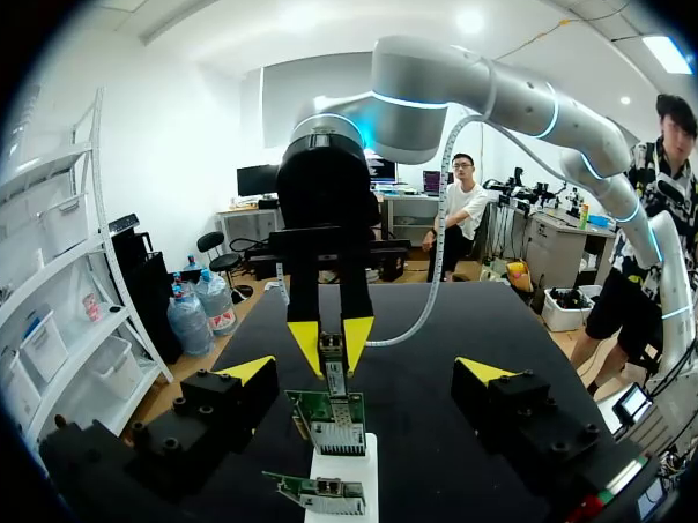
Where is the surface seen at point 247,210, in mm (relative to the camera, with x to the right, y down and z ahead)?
(-1057, -535, 2350)

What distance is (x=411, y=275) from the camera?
7.943 feet

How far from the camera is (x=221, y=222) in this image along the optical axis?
8.046ft

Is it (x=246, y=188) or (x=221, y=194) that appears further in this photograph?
(x=246, y=188)

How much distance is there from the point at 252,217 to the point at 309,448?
3.151m

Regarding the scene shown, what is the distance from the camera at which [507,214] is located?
78.46 inches

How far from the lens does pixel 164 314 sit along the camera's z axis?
1.269 metres

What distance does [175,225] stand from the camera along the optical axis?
5.763ft

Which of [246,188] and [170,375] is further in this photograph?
[246,188]

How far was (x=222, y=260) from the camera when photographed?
202.2 cm

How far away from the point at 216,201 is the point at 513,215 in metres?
3.069

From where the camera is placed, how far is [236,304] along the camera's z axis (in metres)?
2.069

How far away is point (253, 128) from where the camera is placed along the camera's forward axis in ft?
8.534

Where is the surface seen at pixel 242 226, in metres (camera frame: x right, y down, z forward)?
(-1.393, -0.458, 2.934)

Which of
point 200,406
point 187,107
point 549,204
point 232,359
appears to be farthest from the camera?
point 549,204

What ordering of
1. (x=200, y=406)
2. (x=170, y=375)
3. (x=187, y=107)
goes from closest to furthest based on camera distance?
(x=200, y=406) < (x=170, y=375) < (x=187, y=107)

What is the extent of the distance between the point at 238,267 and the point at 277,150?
4.948 feet

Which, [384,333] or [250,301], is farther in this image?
[250,301]

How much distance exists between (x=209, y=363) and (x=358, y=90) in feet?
9.841

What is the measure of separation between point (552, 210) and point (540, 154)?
0.842 m

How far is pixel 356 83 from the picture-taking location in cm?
226.9

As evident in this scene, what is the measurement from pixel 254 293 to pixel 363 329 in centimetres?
226.6

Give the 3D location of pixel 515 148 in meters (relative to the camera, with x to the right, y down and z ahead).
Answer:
(2.002, -1.422, 2.215)
